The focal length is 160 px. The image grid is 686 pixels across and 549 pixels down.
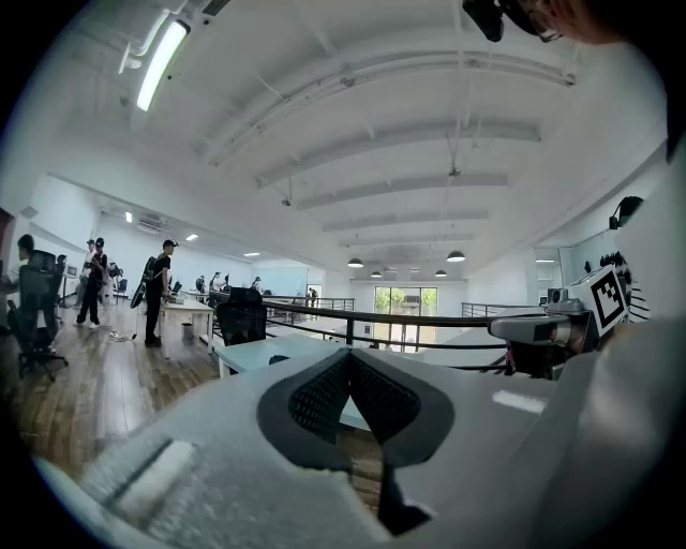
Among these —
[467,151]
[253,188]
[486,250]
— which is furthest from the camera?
[486,250]

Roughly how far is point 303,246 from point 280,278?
1.48 metres

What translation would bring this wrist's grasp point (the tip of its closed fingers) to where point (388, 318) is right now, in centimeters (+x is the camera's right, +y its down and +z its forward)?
(36.3, 34.2, 118.8)

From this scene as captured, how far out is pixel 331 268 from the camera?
5991 mm

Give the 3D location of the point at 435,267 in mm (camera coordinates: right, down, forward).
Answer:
(3665, -171, 5974)

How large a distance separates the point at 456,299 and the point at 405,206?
4.16 m

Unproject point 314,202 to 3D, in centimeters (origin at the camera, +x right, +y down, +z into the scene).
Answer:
(-83.3, -197.1, 432.1)

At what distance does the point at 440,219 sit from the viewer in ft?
14.28

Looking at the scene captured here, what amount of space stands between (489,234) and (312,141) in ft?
20.33

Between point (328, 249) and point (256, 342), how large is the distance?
5580 mm

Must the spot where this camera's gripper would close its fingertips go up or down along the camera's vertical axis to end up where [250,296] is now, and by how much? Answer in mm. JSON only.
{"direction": "down", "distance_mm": 183}

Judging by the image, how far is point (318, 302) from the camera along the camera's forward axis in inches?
213.33

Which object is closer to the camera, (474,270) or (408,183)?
(408,183)

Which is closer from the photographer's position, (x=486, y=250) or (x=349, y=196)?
(x=349, y=196)

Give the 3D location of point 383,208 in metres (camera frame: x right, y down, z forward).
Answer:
(1.147, -1.862, 4.505)

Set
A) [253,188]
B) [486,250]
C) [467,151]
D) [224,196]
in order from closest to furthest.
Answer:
[467,151] < [224,196] < [253,188] < [486,250]

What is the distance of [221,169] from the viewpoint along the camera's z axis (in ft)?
8.33

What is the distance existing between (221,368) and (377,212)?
5.02m

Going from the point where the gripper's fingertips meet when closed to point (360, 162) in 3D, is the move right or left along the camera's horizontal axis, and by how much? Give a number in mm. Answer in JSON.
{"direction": "right", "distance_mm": 331}

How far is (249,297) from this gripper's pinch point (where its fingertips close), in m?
1.58

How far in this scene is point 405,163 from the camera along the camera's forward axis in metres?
2.85

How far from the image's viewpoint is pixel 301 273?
556.0 cm

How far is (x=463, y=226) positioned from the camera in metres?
4.51

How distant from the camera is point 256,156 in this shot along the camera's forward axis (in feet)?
8.20

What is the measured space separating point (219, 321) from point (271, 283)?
4.71 meters

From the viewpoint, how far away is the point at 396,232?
548.1 cm
